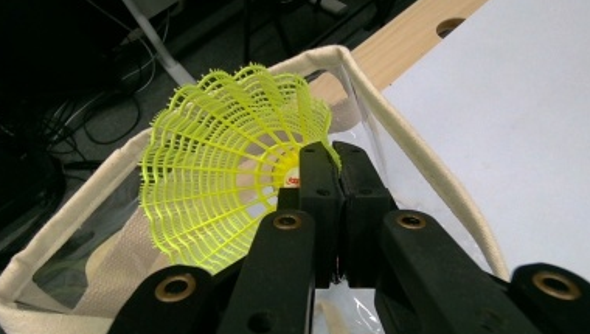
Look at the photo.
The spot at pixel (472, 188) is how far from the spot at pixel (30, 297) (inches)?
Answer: ~12.5 inches
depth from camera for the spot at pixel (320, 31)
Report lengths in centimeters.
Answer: ~150.9 centimeters
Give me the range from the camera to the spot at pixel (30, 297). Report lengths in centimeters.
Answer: ~14.3 centimeters
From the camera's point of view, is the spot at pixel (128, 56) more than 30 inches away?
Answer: yep
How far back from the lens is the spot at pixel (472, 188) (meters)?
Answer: ~0.302 meters
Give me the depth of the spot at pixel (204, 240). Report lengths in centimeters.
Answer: ~15.9 centimeters
